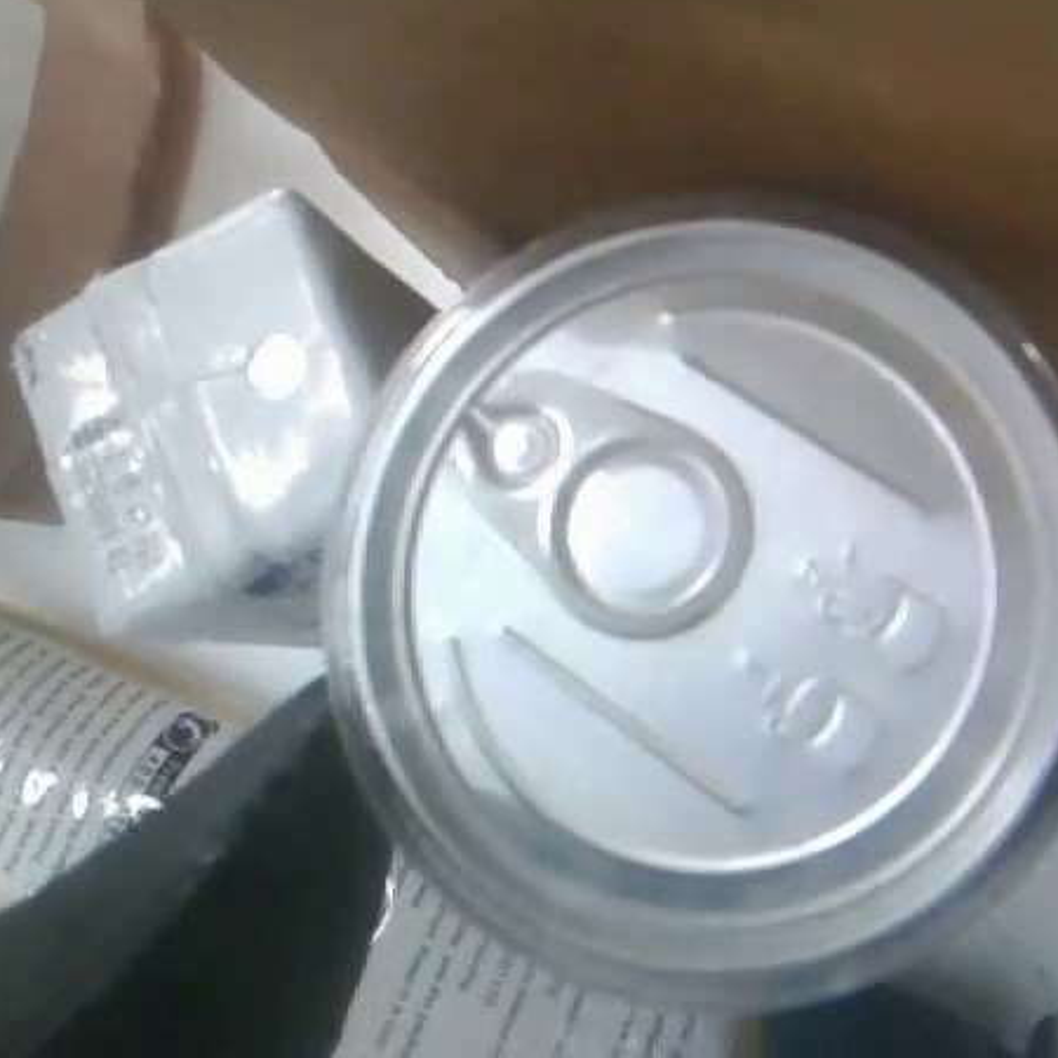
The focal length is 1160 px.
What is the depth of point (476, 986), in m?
0.19
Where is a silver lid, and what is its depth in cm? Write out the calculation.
Position in the image: (722, 593)
Edges: (721, 205), (721, 1002)
Size in the image = 1002 − 205 = 797 px
Physical size ≈ 6.9 cm
Distance = focal length × physical size ÷ size in the image = 1160 × 6.9 ÷ 797 = 10.0 cm
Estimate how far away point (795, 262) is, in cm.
10.5
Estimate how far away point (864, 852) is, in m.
0.10
